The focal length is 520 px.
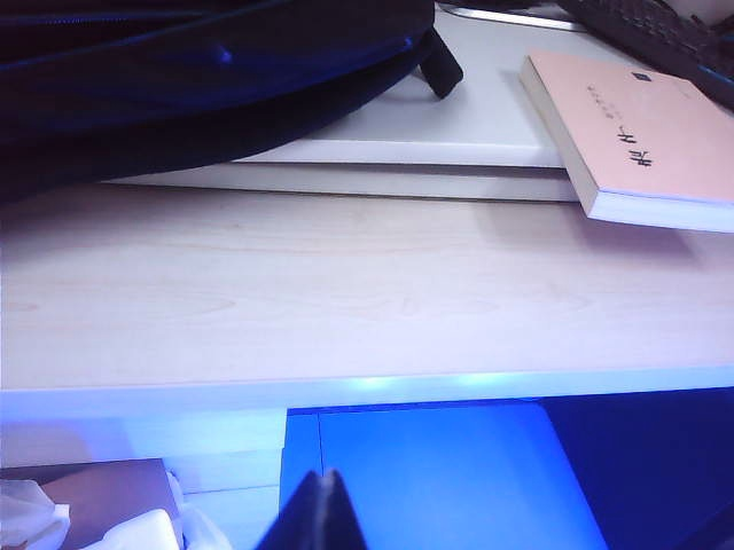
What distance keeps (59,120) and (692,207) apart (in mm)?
357

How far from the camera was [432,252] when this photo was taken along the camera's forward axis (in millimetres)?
361

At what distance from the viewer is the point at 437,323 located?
31.4 centimetres

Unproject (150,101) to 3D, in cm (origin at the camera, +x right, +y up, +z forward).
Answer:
(-10.7, 8.3, 24.8)

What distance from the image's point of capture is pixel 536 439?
43.98 inches

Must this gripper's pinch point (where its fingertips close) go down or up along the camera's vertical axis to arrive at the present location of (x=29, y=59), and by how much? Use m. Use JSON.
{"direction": "up", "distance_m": 0.130}

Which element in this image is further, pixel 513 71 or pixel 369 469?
pixel 369 469

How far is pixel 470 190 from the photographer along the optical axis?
404 millimetres

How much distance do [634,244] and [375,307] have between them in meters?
0.228

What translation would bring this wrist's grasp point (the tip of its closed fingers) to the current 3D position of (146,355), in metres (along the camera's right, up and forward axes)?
(-0.107, -0.002, 0.168)

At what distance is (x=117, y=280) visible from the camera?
29.5cm

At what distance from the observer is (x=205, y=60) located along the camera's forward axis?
0.243 m

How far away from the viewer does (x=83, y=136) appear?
25.9 centimetres

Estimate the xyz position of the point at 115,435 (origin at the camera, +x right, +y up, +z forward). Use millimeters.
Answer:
(-232, -142, 464)

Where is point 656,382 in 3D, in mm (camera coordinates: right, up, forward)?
(173, -65, 324)

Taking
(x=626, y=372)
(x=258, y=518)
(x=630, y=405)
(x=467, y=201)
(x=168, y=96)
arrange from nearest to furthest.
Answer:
1. (x=168, y=96)
2. (x=626, y=372)
3. (x=467, y=201)
4. (x=258, y=518)
5. (x=630, y=405)

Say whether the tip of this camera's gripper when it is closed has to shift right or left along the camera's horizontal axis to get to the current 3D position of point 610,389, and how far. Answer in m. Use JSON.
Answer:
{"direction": "right", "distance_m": 0.151}

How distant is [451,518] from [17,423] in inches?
33.84

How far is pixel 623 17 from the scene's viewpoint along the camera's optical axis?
23.29 inches

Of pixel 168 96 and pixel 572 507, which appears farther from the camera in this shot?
pixel 572 507

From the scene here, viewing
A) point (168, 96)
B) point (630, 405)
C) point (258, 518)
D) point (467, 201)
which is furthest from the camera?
point (630, 405)

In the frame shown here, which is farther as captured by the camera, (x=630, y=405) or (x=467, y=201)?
(x=630, y=405)

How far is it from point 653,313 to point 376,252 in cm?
19.1

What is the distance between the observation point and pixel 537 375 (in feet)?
0.986

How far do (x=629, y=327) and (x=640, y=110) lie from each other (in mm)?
182

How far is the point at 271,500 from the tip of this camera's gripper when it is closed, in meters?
0.693

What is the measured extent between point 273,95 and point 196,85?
44mm
